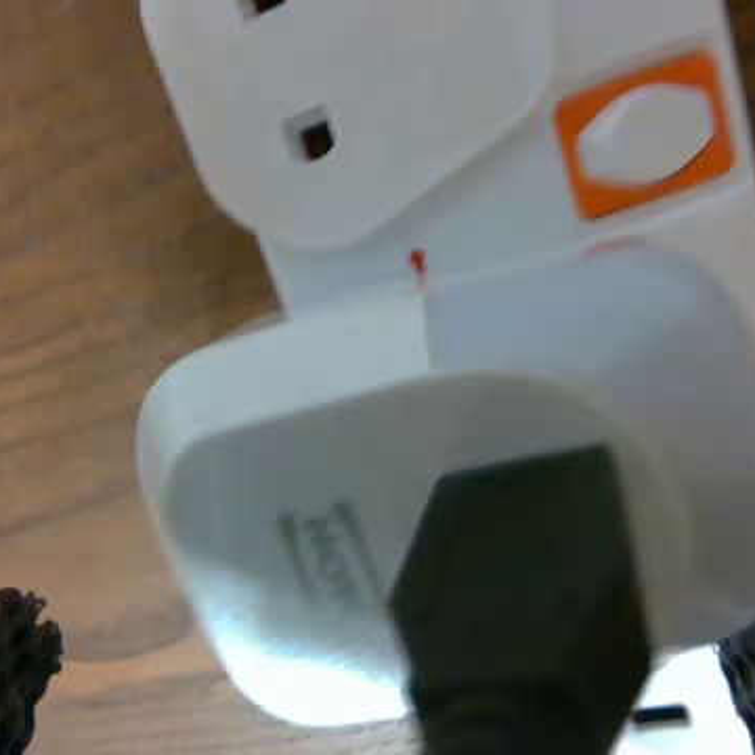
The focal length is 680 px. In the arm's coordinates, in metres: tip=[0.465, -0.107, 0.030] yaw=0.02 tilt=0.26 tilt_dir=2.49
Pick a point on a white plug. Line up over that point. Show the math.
White plug: at (298, 523)
Spot straight below the gripper: (353, 624)
Error right in the image ≈ -0.001 m
Error up in the image ≈ 0.025 m
Image right, in the arm's axes = (cos(yaw), sin(yaw)) = (cos(0.02), sin(0.02)) = (1.000, 0.020)
Image up, in the arm's axes = (-sin(yaw), cos(yaw)) = (-0.020, 1.000)
Move = error right × image right + error up × image up = -0.001 × (1.000, 0.020) + 0.025 × (-0.020, 1.000) = (-0.002, 0.025) m
New position = tip + move = (0.465, -0.107) + (-0.002, 0.025) = (0.463, -0.082) m
Length of the move = √((-0.002)² + 0.025²) = 0.025 m
Lined up before moving (within 0.02 m)? 0.025 ≥ 0.02, so no
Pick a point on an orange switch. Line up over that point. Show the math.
Orange switch: at (644, 137)
Spot straight below the gripper: (353, 624)
Error right in the image ≈ 0.034 m
Error up in the image ≈ 0.064 m
Image right, in the arm's axes = (cos(yaw), sin(yaw)) = (cos(0.02), sin(0.02)) = (1.000, 0.020)
Image up, in the arm's axes = (-sin(yaw), cos(yaw)) = (-0.020, 1.000)
Move = error right × image right + error up × image up = 0.034 × (1.000, 0.020) + 0.064 × (-0.020, 1.000) = (0.033, 0.065) m
New position = tip + move = (0.465, -0.107) + (0.033, 0.065) = (0.498, -0.042) m
Length of the move = √(0.033² + 0.065²) = 0.073 m
Lined up before moving (within 0.02 m)? 0.073 ≥ 0.02, so no
